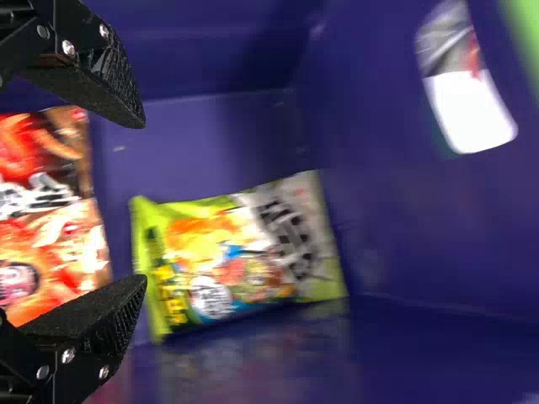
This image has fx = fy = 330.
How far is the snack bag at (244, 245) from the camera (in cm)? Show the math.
Actual span ≈ 22.7 cm
Edges: (136, 271), (328, 225)
Span in the image = √((328 - 136)² + (271 - 225)²) = 197 px
Distance from the camera = focal length · actual span / span in the image = 330 · 22.7 / 197 = 38.0 cm
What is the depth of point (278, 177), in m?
0.446
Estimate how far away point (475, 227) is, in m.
0.232
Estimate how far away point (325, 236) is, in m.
0.402
